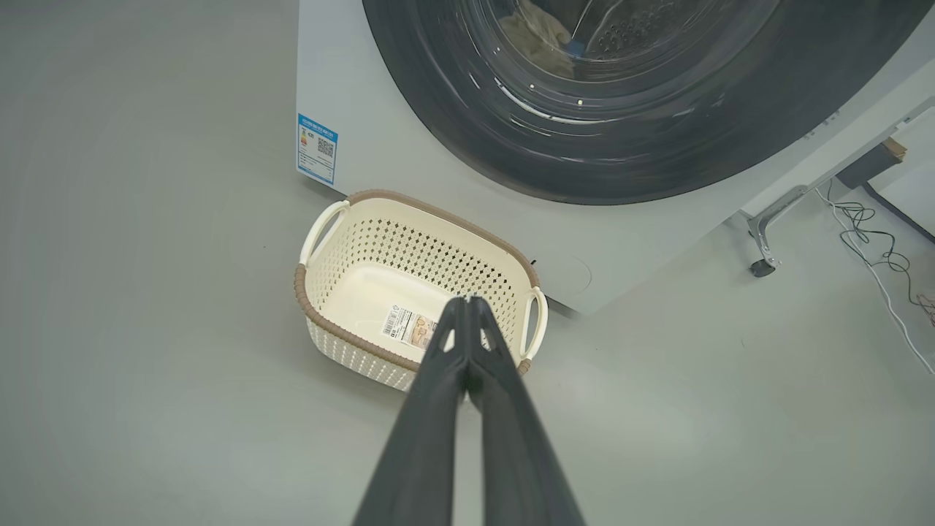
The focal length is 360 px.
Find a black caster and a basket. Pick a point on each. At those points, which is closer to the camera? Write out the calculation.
Black caster: at (761, 269), depth ≈ 104.5 cm
Basket: at (400, 256), depth ≈ 56.9 cm
Depths: 56.9 < 104.5
Closer: basket
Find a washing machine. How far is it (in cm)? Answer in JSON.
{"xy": [592, 121], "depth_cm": 40.1}
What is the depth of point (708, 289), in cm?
91.4
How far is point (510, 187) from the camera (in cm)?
45.0
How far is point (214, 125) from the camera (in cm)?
64.0
